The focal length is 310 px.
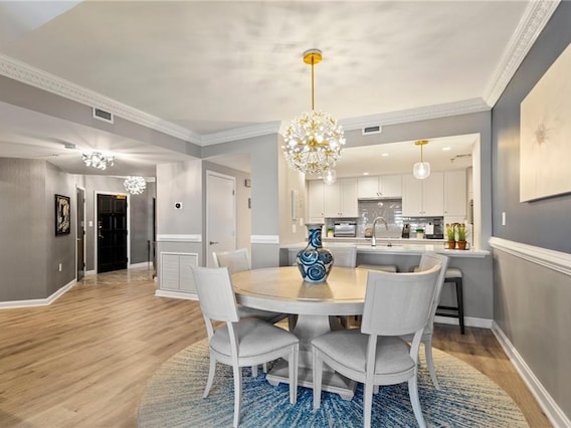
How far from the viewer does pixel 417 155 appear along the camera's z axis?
4.79 m

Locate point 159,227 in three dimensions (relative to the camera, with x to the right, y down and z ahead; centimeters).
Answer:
(-216, 23, 513)

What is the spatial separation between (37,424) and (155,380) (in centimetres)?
71

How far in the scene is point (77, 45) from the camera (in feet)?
7.44

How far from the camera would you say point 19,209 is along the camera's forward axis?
456 cm

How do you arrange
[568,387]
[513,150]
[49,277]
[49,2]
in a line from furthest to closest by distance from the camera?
[49,277]
[513,150]
[568,387]
[49,2]

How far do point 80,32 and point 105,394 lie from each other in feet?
8.45

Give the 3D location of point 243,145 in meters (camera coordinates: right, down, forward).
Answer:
(-0.62, -1.01, 4.47)

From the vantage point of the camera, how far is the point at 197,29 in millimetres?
2148

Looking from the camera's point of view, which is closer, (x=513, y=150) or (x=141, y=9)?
(x=141, y=9)

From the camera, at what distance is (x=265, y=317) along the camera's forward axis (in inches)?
101

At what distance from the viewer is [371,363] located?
1656mm

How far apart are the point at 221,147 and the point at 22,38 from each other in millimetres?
2701

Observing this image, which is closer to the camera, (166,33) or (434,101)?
(166,33)

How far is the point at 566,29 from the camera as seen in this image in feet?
5.69

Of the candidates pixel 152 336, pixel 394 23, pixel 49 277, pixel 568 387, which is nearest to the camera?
pixel 568 387

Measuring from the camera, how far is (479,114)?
11.7ft

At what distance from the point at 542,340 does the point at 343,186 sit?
5208 millimetres

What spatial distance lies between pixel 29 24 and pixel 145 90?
1650 millimetres

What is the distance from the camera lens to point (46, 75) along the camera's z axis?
2683mm

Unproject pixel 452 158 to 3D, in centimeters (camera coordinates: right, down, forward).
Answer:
(271, -91, 508)

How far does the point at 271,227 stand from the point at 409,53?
2570 millimetres
